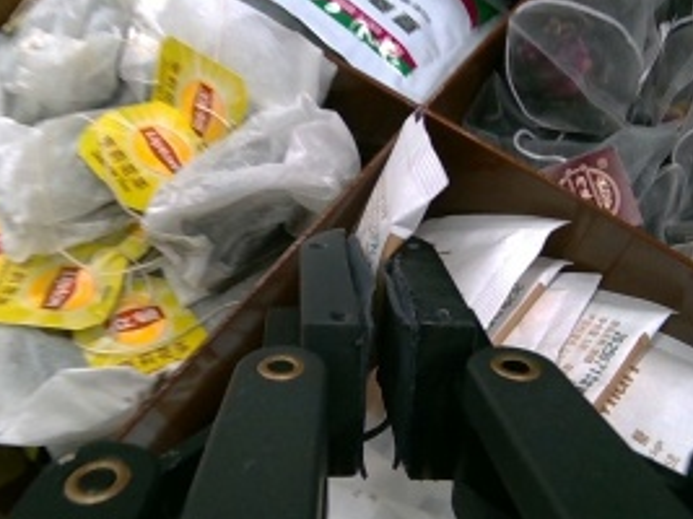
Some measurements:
the yellow-tagged tea bags located at <115, 182> ↔ the point at <247, 19> distance: 53 mm
3D distance between the point at <237, 167> and the point at <624, 167>: 94 mm
viewer distance to the yellow-tagged tea bags located at <115, 182>: 127 mm
the point at <624, 167> z distance from camera: 141 mm
